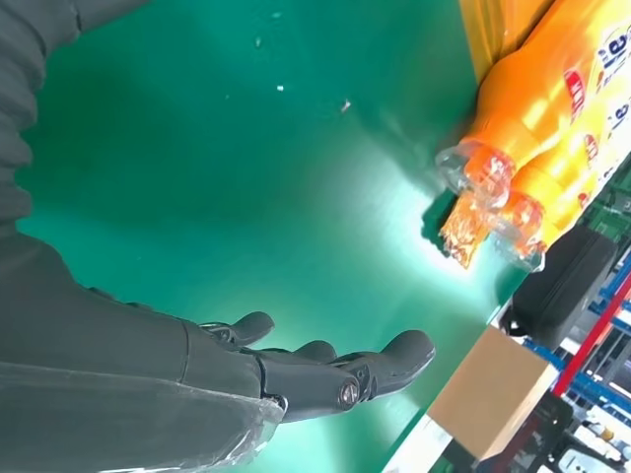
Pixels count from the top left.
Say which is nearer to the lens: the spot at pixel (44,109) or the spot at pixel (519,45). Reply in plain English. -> The spot at pixel (44,109) is nearer the lens.
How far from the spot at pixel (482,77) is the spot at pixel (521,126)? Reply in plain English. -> Estimated: 5.1 centimeters.
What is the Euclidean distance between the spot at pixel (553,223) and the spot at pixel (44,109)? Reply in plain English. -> About 45.0 centimeters, straight-line.
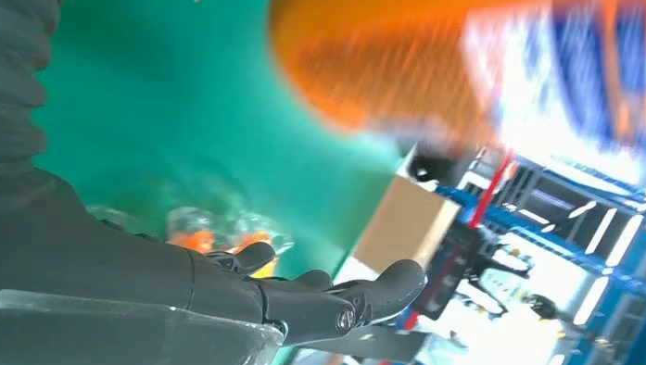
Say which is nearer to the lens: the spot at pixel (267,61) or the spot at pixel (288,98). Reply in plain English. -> The spot at pixel (267,61) is nearer the lens.
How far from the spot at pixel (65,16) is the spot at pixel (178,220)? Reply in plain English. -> Estimated: 18.0 centimeters.
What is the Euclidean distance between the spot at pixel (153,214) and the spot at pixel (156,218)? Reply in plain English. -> About 0.6 centimeters, straight-line.
